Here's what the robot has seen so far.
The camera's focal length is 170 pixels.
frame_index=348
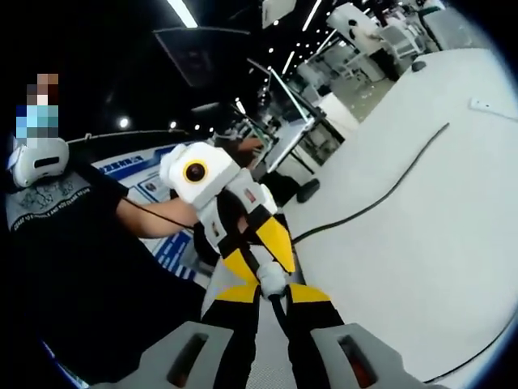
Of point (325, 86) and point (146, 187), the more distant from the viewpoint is point (325, 86).
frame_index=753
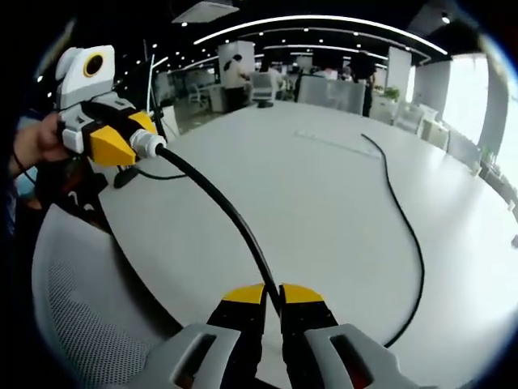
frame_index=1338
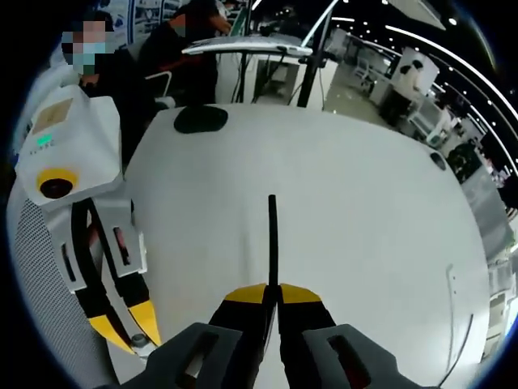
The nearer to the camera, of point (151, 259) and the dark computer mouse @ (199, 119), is point (151, 259).
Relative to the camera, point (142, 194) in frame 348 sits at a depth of 1.70 m.
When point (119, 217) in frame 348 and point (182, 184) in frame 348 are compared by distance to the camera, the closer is point (182, 184) in frame 348.
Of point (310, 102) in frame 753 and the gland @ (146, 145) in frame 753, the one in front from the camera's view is the gland @ (146, 145) in frame 753.
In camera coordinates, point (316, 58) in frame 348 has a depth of 3.62 m.
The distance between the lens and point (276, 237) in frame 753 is 0.25 m.
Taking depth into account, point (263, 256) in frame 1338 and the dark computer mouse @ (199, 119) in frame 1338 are 0.24 m apart.
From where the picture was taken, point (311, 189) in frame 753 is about 0.33 m away.
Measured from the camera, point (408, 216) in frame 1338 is 0.24 m away.
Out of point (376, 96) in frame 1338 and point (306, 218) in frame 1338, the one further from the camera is point (376, 96) in frame 1338.
